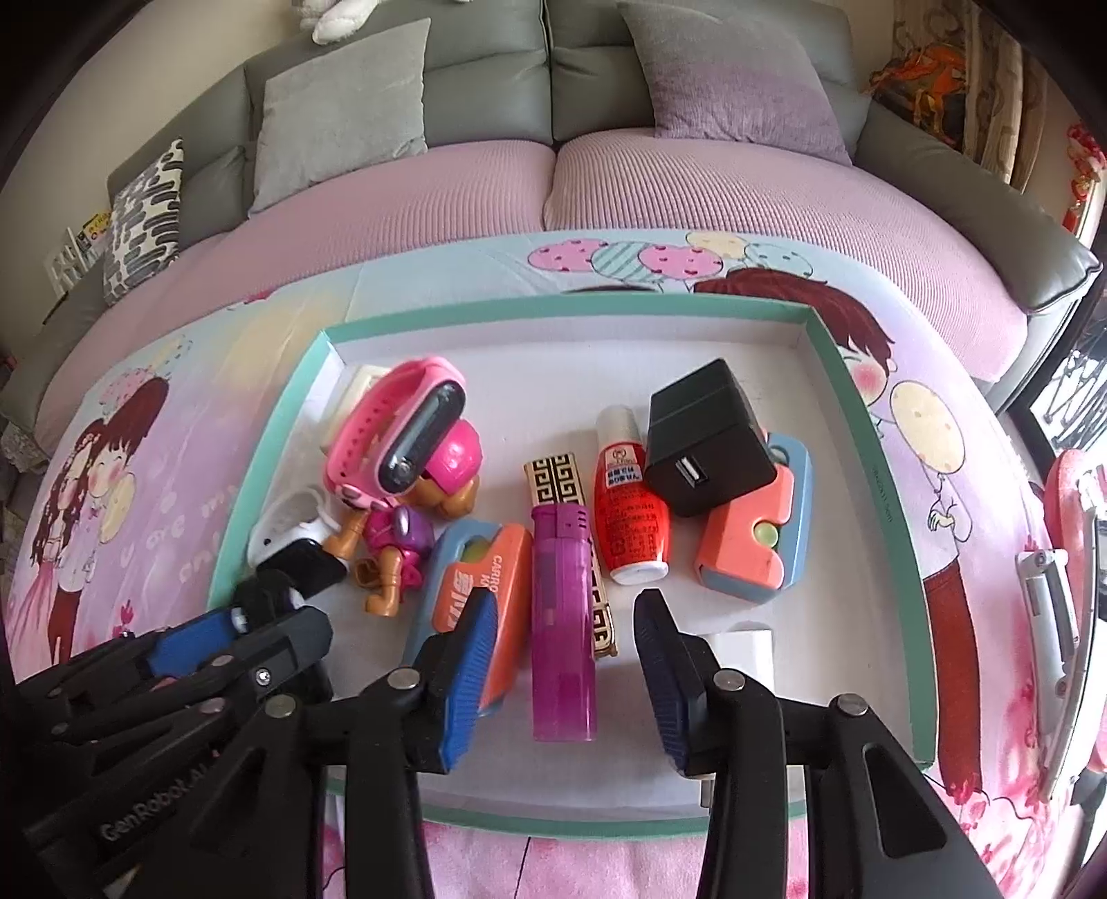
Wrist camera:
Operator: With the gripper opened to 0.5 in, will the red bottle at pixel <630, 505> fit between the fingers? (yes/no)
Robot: no
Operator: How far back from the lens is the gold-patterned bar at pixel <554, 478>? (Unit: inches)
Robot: Around 6.5 in.
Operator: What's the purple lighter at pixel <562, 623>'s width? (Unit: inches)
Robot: Approximately 0.8 in.
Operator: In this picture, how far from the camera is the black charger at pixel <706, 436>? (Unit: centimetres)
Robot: That's 13.3 cm.
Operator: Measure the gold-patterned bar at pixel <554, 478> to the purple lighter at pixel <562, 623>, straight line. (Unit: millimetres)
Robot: About 60 mm apart.
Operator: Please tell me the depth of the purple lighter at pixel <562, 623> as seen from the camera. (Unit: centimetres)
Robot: 12.8 cm from the camera.
